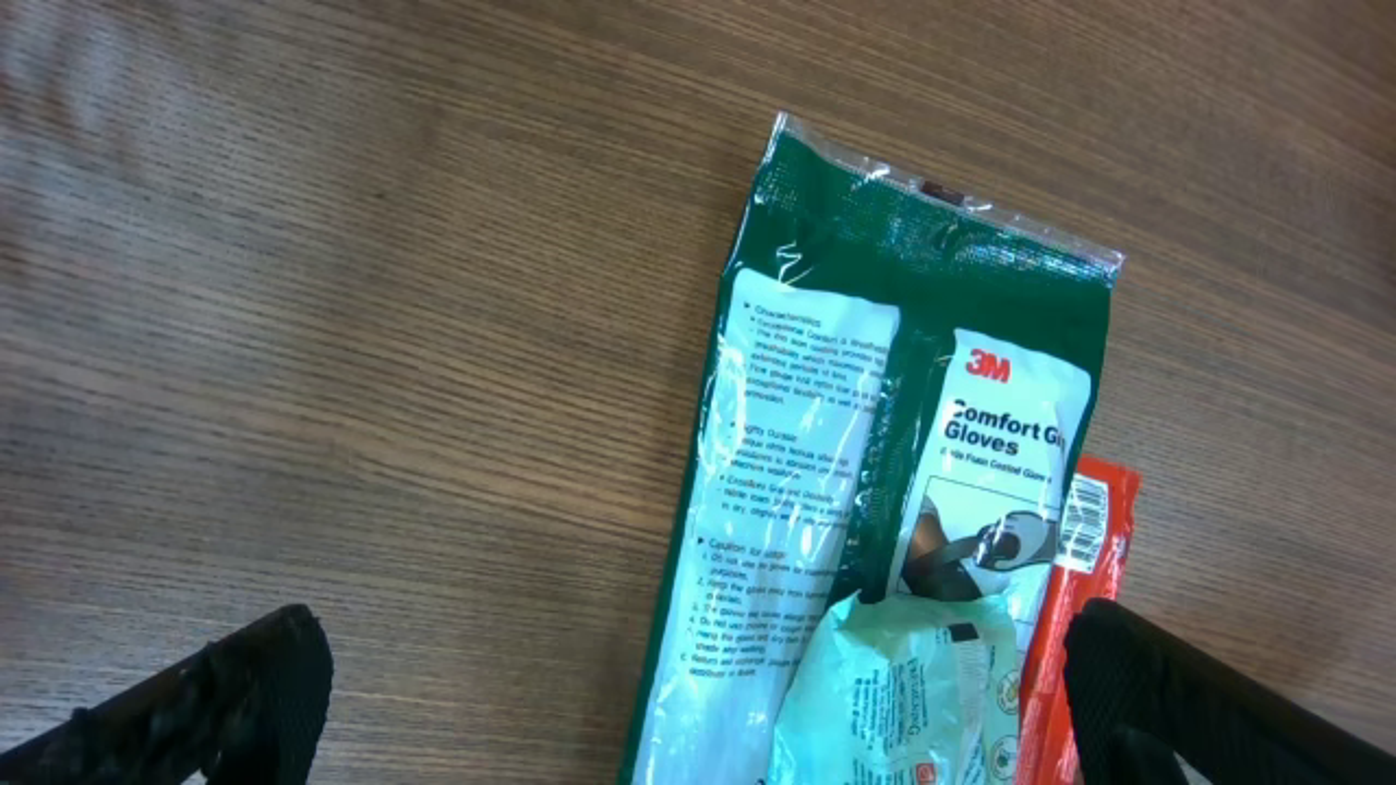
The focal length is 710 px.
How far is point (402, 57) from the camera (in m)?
0.19
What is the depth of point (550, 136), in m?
0.20
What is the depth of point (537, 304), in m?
0.20
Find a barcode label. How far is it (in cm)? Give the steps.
Pixel: (1087, 500)
Opposite edges: (1075, 570), (1093, 480)
Size in pixels = √((1093 - 1075)² + (570 - 480)²) = 92 px
Real size ≈ 3.1 cm
Depth = focal length · real size / size in pixels = 710 · 3.1 / 92 = 23.9 cm
